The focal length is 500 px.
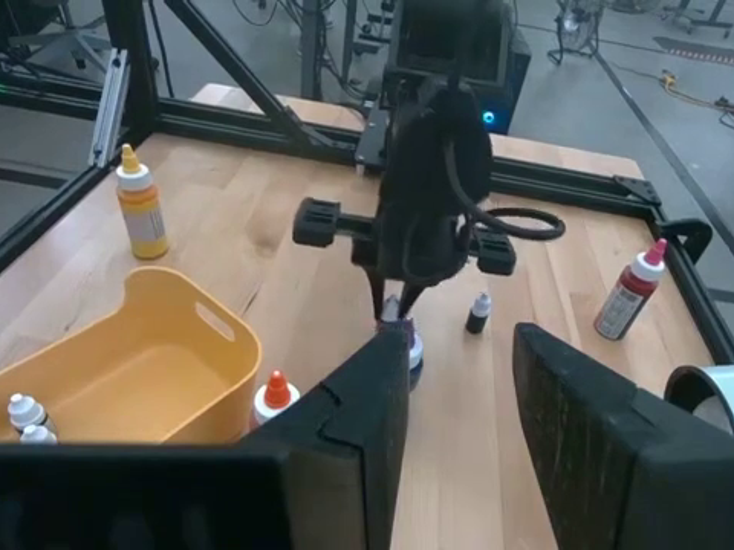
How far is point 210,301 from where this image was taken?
0.387 m

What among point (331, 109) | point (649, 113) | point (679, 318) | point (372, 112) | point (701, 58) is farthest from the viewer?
point (701, 58)

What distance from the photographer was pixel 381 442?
7.4 centimetres

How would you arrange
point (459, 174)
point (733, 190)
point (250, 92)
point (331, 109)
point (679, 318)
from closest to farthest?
point (459, 174)
point (679, 318)
point (250, 92)
point (331, 109)
point (733, 190)

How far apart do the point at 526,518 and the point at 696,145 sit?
356.7 cm

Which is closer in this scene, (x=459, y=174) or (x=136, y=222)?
(x=459, y=174)

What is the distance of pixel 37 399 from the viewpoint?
0.372 meters

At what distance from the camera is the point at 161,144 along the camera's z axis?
70.1 cm

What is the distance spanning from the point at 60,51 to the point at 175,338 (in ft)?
10.271

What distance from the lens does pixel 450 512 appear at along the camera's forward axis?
35.1cm

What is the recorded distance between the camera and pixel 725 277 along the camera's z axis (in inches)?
79.91

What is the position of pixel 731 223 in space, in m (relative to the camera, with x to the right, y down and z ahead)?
(1.869, -0.263, 2.371)

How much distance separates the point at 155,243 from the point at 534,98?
3.355 m

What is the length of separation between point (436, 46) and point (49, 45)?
3254 millimetres

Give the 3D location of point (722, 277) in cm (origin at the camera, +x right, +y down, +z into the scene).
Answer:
(155.4, 1.0, 202.7)

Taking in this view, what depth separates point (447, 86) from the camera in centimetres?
27.1

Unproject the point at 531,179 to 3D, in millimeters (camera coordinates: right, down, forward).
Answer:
(240, -140, 706)

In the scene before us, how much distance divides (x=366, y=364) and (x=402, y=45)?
0.946 ft

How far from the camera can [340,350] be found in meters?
0.457

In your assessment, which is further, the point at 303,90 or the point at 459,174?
the point at 303,90

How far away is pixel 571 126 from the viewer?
3075 mm

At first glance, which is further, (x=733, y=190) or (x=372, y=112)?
(x=733, y=190)

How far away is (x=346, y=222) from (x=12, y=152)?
2.268 metres
